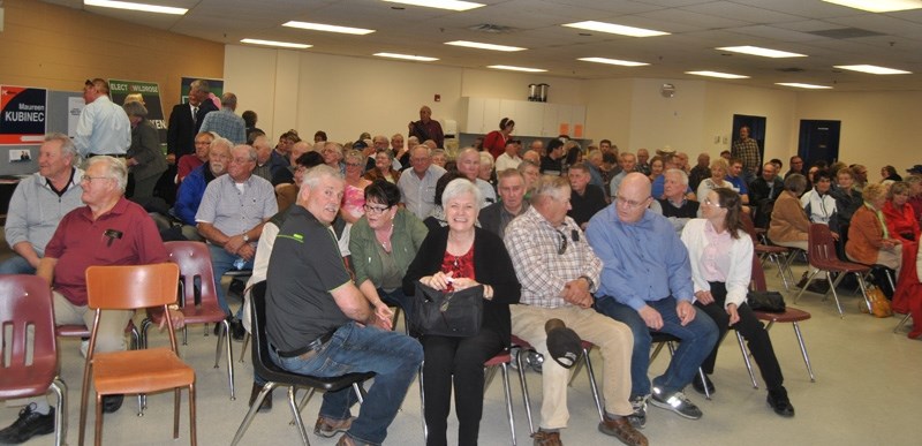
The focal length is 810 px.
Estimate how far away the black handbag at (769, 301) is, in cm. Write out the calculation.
Edge pixels: (747, 301), (786, 303)
Real size ≈ 24.5 cm
Size in the image = sqrt((786 - 747)^2 + (303 - 301)^2) = 39 px
Distance = focal length * real size / size in the image = 810 * 24.5 / 39 = 508.8 cm
